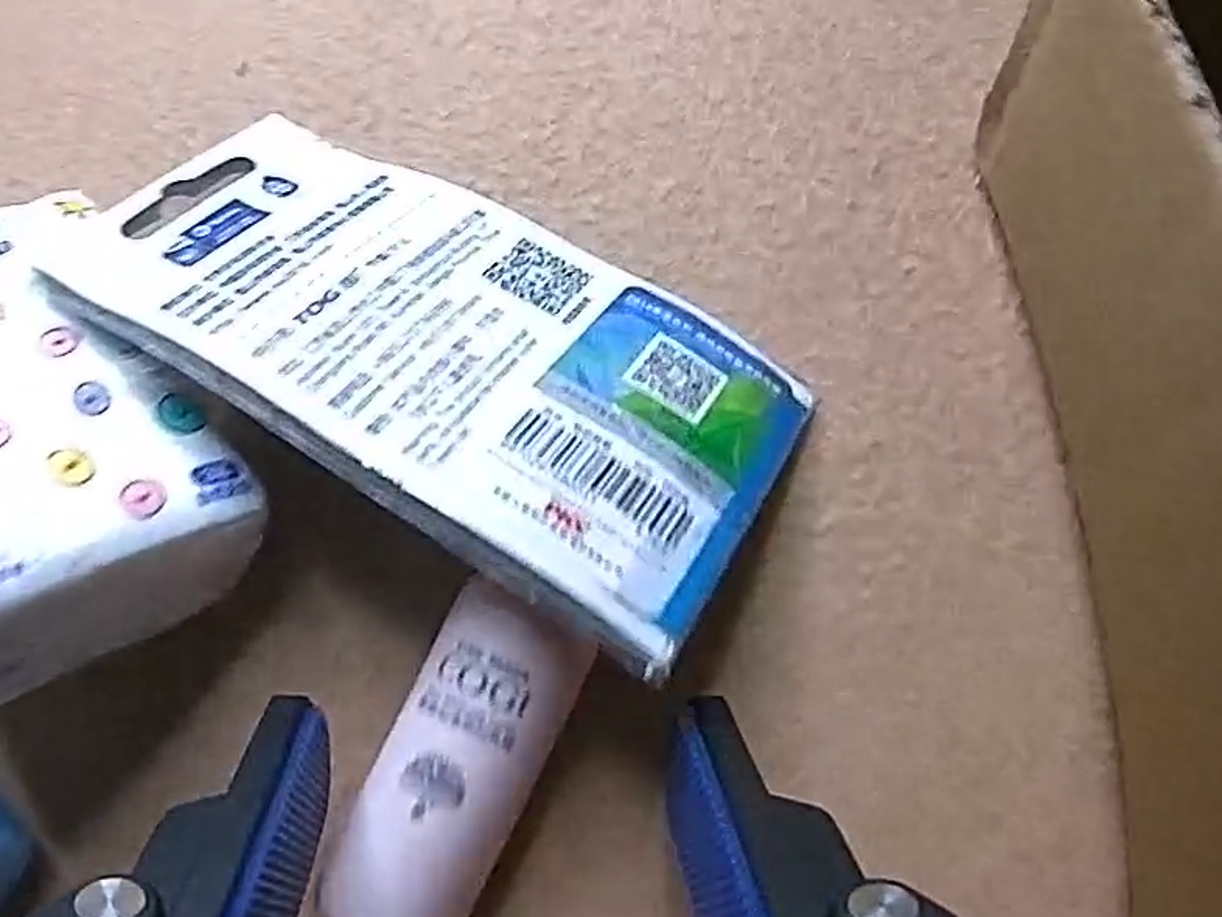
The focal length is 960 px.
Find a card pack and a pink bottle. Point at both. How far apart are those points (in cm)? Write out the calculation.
Card pack: pixel (443, 362), depth ≈ 12.5 cm
Pink bottle: pixel (451, 782), depth ≈ 11.5 cm
Difference across the image ≈ 5.3 cm
Depth difference = 12.5 - 11.5 = 1.0 cm
Distance = √(difference across the image² + depth difference²) = √(5.3² + 1.0²) = 5.4 cm
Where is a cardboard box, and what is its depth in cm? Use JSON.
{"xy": [1190, 393], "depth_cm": 8.6}
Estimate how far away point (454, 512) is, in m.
0.11
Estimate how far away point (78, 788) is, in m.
0.14
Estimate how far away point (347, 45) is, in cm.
17.0
